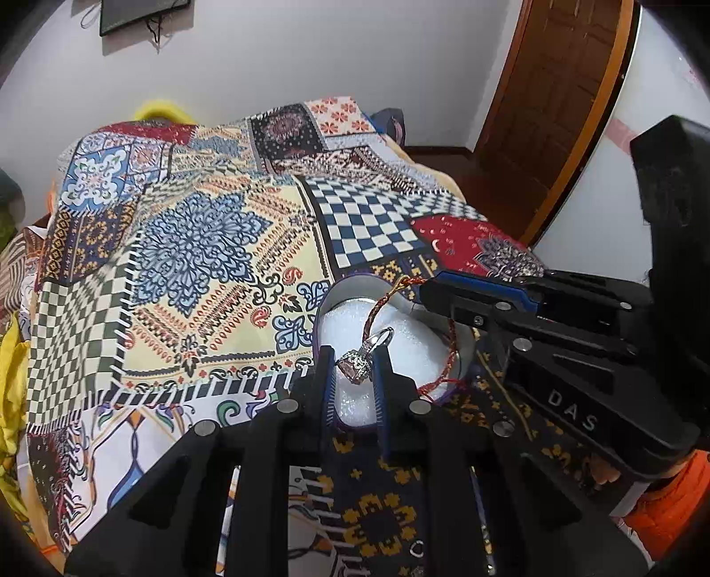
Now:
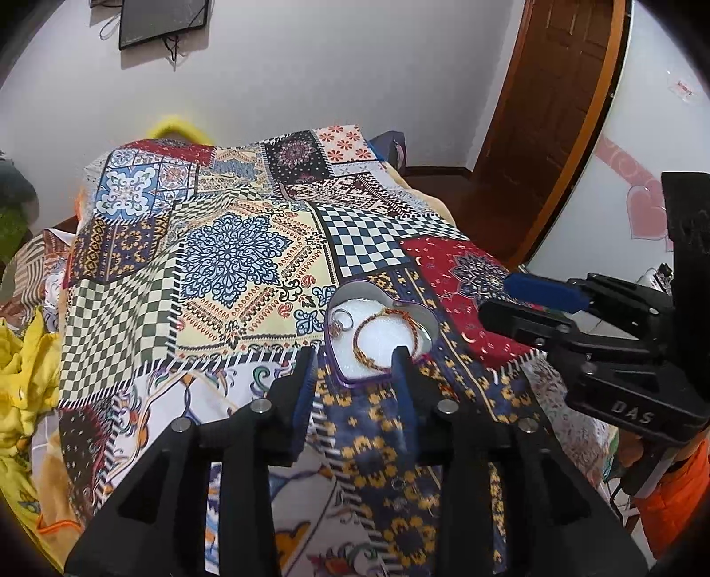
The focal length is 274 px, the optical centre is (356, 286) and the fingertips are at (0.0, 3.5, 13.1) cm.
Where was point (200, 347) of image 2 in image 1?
[152, 372]
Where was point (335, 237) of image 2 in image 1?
[328, 216]
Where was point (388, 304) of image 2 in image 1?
[400, 305]
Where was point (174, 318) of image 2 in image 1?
[122, 332]
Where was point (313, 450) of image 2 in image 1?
[305, 517]
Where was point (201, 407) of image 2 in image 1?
[151, 460]
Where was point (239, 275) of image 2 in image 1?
[202, 270]
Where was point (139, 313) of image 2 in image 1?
[88, 324]
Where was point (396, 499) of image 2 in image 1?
[416, 568]
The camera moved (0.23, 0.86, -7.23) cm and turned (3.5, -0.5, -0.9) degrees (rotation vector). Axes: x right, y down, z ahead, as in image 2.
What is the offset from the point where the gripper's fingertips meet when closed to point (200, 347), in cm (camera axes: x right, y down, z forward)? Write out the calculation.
Same point in image 1: (152, 372)
Lens distortion: too large to triangulate
Depth by eye ≈ 20.3 cm
Right of the camera ≈ -13.4 cm
Down from the camera ≈ 5.3 cm
From the fingertips = (right, down, depth) - fingertips = (-13.4, 5.3, 20.3) - (0.0, 3.5, 13.1) = (-13.4, 1.8, 7.2) cm
Between the fingers? no
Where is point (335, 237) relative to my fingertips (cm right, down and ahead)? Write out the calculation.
Same point in image 1: (328, 216)
Lens distortion: small
Without the rotation = (328, 216) rotated by (-3.5, 0.5, 0.9) degrees = (332, 233)
Shift in y = 233 - 237 = -4 px, too small to triangulate
Depth by eye ≈ 31.9 cm
Right of the camera = (x - centre x) * depth / focal length = (335 - 356) * 31.9 / 274 = -2.4 cm
Down from the camera = (y - centre y) * depth / focal length = (237 - 286) * 31.9 / 274 = -5.7 cm
From the fingertips = (right, down, depth) - fingertips = (-2.4, -5.7, 31.9) - (0.0, 3.5, 13.1) = (-2.4, -9.2, 18.8) cm
Between the fingers? no
